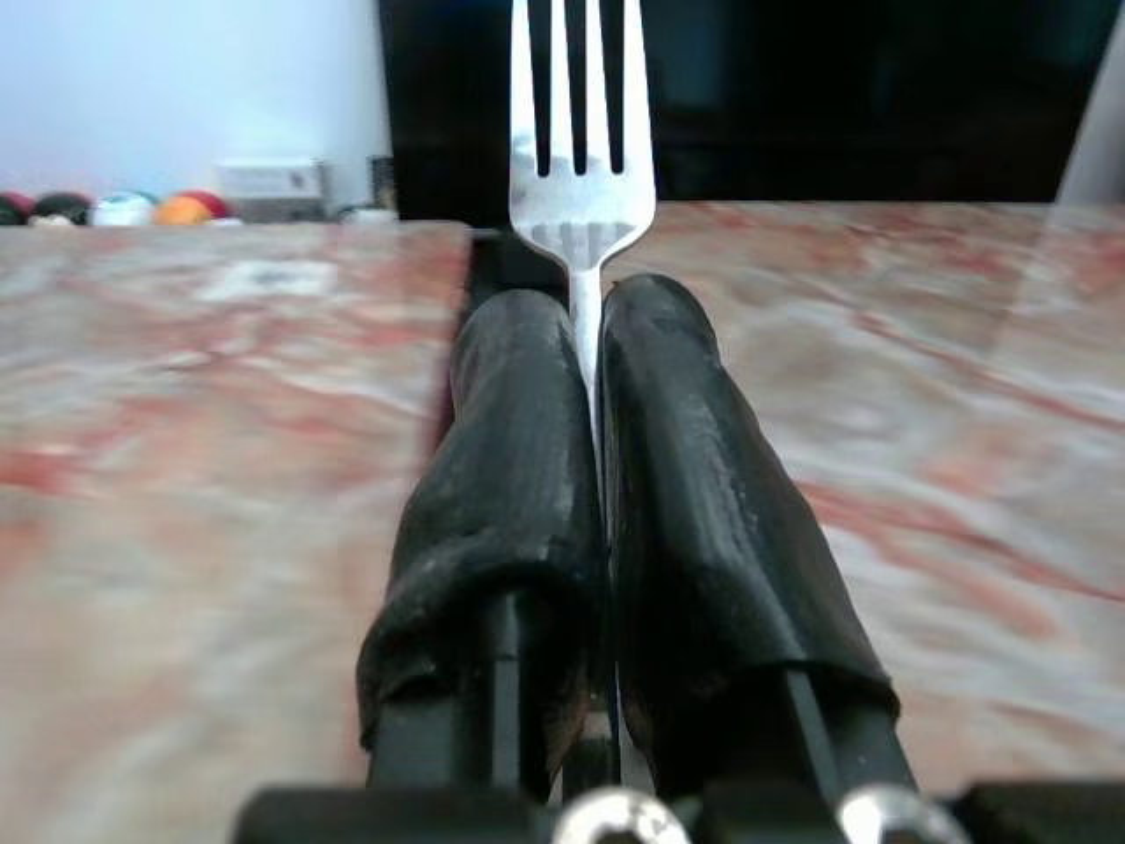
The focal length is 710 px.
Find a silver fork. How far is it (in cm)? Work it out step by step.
Position in the image: (580, 218)
Edges: (512, 221), (651, 221)
Size in pixels = 651 - 512 = 139 px
Actual size: about 2.2 cm
Distance from the camera = focal length * actual size / size in pixels = 710 * 2.2 / 139 = 11.2 cm
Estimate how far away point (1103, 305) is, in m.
0.55
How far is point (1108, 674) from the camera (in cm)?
23.1
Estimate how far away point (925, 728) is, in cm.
21.1
